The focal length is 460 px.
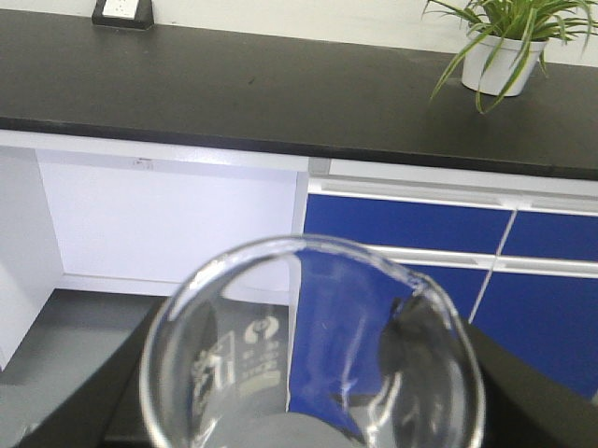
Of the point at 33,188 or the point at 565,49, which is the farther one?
the point at 565,49

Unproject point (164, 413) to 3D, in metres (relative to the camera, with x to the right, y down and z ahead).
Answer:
(-0.023, 0.036, 0.081)

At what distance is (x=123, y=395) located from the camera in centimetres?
7.7

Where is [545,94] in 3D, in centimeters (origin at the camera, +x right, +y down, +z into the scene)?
(61.5, -28.2, 115.7)

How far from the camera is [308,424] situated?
0.349 ft

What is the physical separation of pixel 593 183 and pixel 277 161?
57.2 cm

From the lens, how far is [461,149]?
2.757 ft

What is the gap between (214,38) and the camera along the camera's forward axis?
1320 mm

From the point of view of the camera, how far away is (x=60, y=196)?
1289 mm

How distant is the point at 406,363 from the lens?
0.334ft

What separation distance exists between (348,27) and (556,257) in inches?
34.39

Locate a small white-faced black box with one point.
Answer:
(121, 12)

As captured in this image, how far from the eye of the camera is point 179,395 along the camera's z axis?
0.297 ft

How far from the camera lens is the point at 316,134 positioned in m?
0.833

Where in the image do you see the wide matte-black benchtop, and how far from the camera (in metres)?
(234, 88), 0.989 metres

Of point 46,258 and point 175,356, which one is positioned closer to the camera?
point 175,356

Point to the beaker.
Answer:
(279, 374)

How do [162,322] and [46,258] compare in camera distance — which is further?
[46,258]

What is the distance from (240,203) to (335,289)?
3.904 feet

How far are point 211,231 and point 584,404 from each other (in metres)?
1.312
